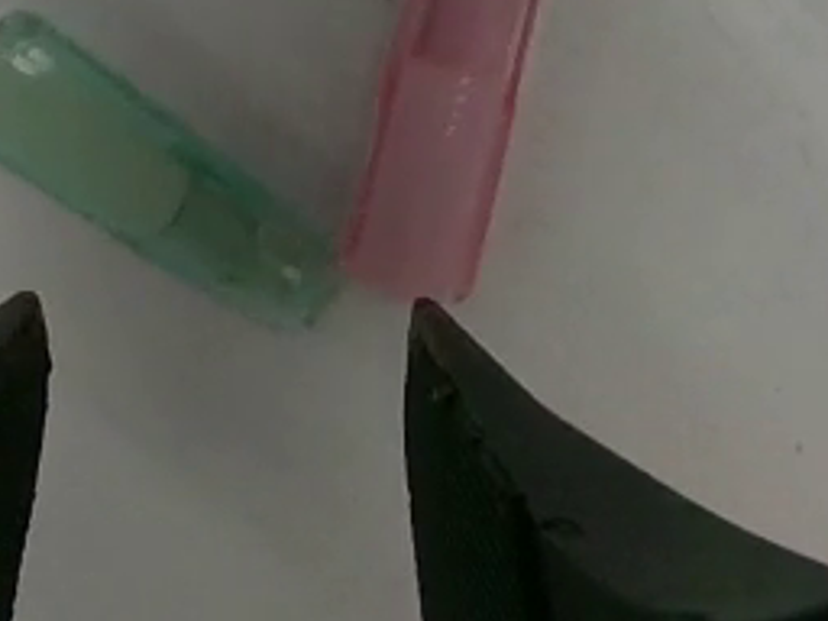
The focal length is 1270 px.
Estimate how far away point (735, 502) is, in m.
0.27
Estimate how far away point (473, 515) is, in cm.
9.6
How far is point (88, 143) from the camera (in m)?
0.24
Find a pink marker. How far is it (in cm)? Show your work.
Location: (464, 24)
Edges: (389, 58), (515, 88)
Apparent span = sqrt((515 - 389)^2 + (88 - 58)^2) = 130 px
Actual span: about 2.3 cm
Depth = focal length * actual span / apparent span = 1270 * 2.3 / 130 = 22.5 cm
